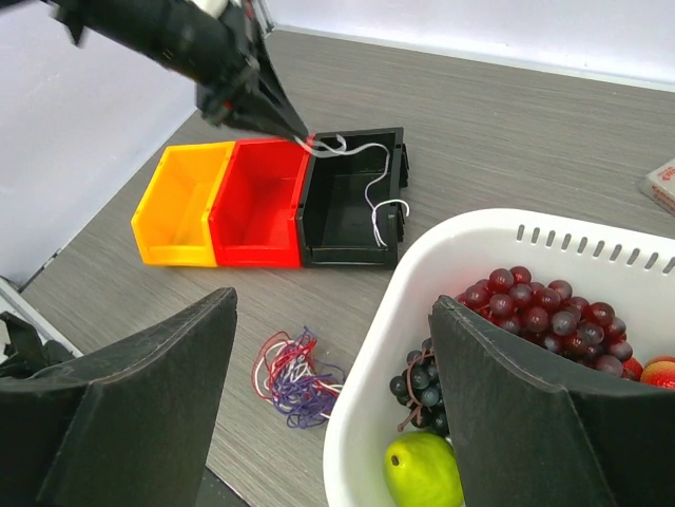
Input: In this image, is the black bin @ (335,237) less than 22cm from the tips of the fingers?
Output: no
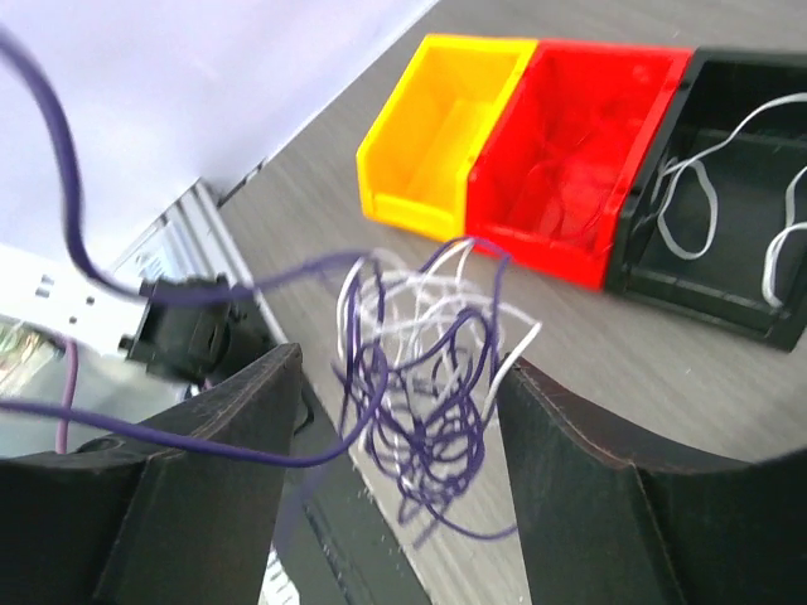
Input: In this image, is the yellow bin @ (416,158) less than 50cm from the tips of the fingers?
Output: yes
